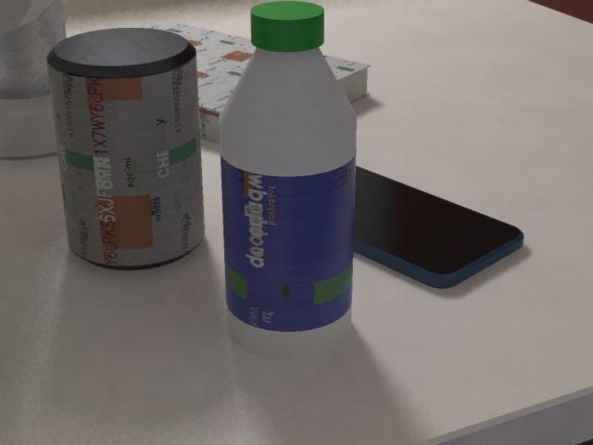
(1) Quick check: how far is the can near (128, 146) from the bottle near (288, 191)? Say it as you would aloud.
Solution: one hundred eleven millimetres
(2) From the camera, how far is the can near (128, 146)? Say it as you would aloud.
Solution: four hundred eighty-three millimetres
(3) When you look at this photo, can you tell me which of the two, the bottle near (288, 191) or the point at (459, 283), is positioned farther away from the camera that took it?
Solution: the point at (459, 283)
(4) Tell me the distance from the viewpoint to the point at (165, 220). Say it as you would aloud.
Solution: five hundred eight millimetres
(5) Who's farther from the camera here, the point at (243, 12) or the point at (313, 109)?
Solution: the point at (243, 12)
(6) Guess how far the point at (461, 214) is from the lens. Say it as you would aloud.
Solution: five hundred fifty-eight millimetres
(7) Give an estimate of the distance between the point at (313, 109) and the point at (18, 327). Say it as you would aloud.
Solution: one hundred eighty millimetres
(8) At what distance from the camera does the point at (18, 327) appear? Say it as you would aloud.
Solution: four hundred sixty-nine millimetres
